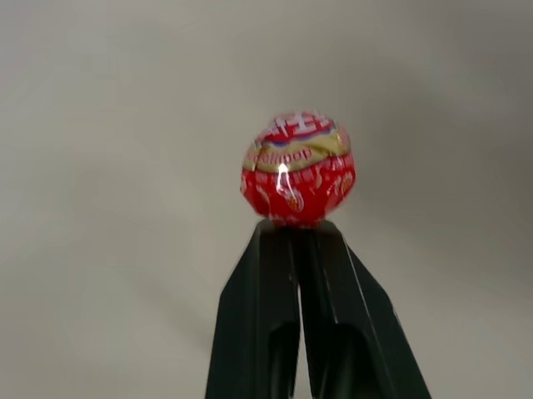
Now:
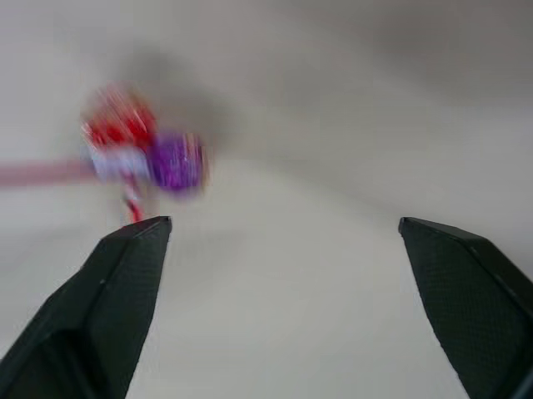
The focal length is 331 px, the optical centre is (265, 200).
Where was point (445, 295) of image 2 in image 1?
on the gripper
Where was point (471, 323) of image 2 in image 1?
on the gripper
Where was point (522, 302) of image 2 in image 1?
on the gripper
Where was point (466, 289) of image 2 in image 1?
on the gripper
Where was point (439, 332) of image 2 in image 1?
on the gripper
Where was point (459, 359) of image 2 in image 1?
on the gripper
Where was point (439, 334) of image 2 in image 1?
on the gripper
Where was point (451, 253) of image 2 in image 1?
on the gripper
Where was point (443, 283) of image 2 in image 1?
on the gripper
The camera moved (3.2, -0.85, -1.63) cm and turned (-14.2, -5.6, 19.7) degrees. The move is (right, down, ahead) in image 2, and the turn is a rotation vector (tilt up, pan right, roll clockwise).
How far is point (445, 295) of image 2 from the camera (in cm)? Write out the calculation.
Match in image 1: it moves with the camera, so can't triangulate
Estimated depth ≈ 7.8 cm
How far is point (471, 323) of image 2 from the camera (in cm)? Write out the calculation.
Match in image 1: it moves with the camera, so can't triangulate
Estimated depth ≈ 6.9 cm
